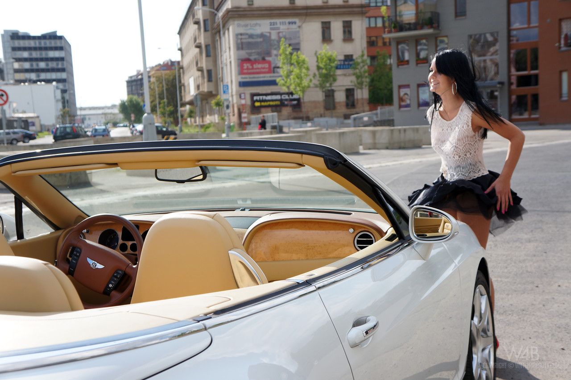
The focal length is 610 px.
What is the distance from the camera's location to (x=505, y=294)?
200 inches

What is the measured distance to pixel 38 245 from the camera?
326cm

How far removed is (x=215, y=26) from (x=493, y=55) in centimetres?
3880

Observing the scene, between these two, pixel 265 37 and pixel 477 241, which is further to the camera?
pixel 265 37

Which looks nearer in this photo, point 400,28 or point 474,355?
point 474,355

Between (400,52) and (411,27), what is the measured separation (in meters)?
2.81

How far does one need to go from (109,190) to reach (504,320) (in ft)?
42.1

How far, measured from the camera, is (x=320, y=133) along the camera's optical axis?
73.7ft

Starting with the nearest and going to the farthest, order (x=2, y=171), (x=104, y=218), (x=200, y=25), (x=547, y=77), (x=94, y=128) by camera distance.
(x=2, y=171)
(x=104, y=218)
(x=547, y=77)
(x=94, y=128)
(x=200, y=25)

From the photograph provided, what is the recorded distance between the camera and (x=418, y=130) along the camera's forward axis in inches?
985

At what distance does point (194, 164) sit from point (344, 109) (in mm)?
64957

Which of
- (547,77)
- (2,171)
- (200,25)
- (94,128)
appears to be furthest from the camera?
(200,25)

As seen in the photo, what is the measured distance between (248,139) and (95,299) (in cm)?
135

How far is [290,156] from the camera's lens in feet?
6.95

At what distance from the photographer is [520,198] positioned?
3768mm

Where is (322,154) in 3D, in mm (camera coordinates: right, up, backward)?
(125, 121, -2062)

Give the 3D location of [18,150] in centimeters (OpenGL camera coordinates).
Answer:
(-1021, 150, -2323)

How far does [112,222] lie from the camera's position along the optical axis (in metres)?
3.40

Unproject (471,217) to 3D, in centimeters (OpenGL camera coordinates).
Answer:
(111, -17, -364)

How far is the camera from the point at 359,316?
1.92 metres

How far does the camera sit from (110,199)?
46.0ft

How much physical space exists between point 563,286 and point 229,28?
63.5 metres

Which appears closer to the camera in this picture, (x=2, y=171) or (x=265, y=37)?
(x=2, y=171)
